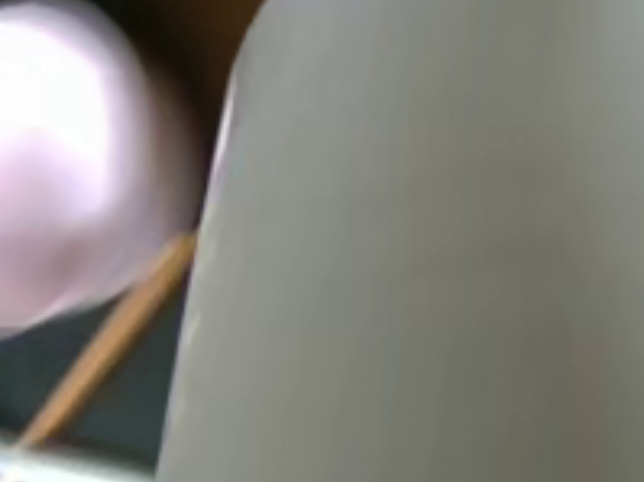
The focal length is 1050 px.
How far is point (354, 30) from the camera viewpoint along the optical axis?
9.0 centimetres

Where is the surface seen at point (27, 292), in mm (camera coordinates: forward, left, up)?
(455, 114, -22)

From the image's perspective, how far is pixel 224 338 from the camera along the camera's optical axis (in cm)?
8.3

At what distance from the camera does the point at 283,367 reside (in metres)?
0.08

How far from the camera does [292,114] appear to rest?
90 millimetres

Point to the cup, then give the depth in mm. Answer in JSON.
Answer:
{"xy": [561, 360], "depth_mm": 67}

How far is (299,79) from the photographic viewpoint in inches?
3.61

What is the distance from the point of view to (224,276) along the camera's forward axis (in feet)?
0.29

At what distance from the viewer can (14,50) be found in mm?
441

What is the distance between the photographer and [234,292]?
85 millimetres

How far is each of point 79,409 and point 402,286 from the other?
408 millimetres

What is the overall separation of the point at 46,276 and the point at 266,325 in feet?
1.29

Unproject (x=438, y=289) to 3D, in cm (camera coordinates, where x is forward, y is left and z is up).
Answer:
(7.2, -0.8, -0.3)
